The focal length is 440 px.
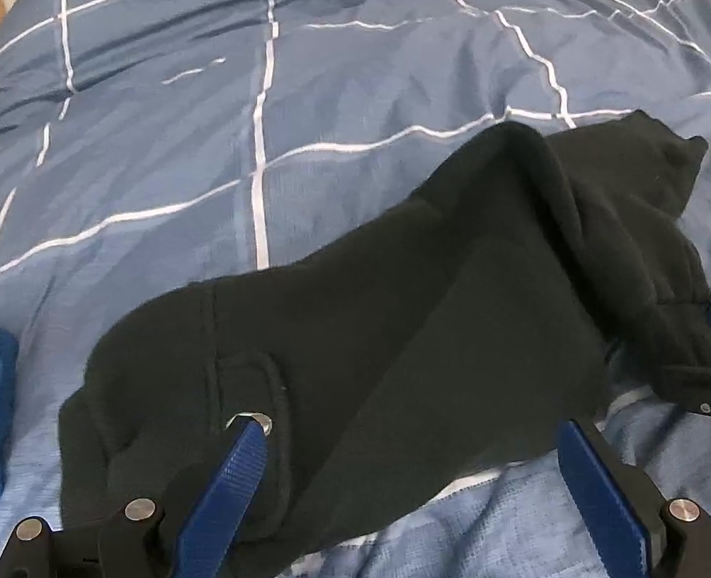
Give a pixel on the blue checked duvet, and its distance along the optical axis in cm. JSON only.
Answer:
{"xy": [345, 59], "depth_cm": 43.7}

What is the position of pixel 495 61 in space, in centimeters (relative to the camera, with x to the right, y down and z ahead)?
(14.6, -25.4, 41.7)

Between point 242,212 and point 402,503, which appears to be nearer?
point 402,503

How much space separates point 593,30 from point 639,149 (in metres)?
0.329

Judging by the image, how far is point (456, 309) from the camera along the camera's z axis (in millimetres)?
213

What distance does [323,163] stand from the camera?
0.343 metres

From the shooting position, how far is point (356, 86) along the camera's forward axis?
1.291 feet

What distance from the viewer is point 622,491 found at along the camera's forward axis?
2.69 inches

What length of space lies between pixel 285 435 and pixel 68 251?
11.27 inches

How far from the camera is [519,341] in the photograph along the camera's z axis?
0.200m

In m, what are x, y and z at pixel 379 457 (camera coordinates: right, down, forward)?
(0.009, 0.071, 0.174)

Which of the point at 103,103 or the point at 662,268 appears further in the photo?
the point at 103,103

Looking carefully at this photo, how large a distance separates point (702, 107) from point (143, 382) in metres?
0.602

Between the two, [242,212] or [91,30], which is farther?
[91,30]

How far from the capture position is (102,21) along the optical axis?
1.606 feet

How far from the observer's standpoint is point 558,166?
237 mm

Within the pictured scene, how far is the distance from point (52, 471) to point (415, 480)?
0.763 ft

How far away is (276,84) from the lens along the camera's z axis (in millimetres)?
417
